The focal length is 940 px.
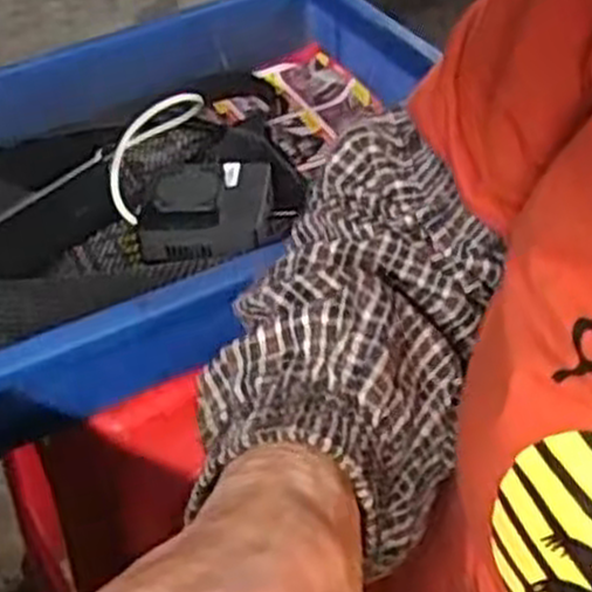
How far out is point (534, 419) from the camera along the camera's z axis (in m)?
0.24

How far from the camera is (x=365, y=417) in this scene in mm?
258

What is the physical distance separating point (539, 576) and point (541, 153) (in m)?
0.11

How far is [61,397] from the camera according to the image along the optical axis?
18.61 inches

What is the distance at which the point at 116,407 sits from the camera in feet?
1.67

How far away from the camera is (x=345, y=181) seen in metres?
0.36

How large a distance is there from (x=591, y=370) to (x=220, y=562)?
0.10m

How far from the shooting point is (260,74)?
0.73m

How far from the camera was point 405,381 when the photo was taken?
0.952 ft

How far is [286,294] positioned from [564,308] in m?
0.10

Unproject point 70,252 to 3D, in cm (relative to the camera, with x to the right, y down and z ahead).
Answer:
(-14.6, -2.8, 60.8)

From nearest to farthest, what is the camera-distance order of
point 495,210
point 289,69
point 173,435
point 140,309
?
point 495,210 → point 140,309 → point 173,435 → point 289,69

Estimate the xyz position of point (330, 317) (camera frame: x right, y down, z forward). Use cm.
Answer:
(1.0, 0.6, 27.3)

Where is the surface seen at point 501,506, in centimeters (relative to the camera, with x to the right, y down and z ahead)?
(5.5, 5.6, 25.2)

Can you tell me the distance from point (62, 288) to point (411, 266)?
0.24m

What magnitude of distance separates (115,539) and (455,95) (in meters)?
0.77

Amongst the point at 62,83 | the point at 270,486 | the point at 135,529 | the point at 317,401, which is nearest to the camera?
the point at 270,486

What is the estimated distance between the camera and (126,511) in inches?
38.00

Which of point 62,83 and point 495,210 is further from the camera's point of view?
point 62,83

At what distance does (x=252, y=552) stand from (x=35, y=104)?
1.772ft

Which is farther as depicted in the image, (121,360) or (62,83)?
(62,83)

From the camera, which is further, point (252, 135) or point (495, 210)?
point (252, 135)

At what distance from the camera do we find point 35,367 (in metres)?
0.44
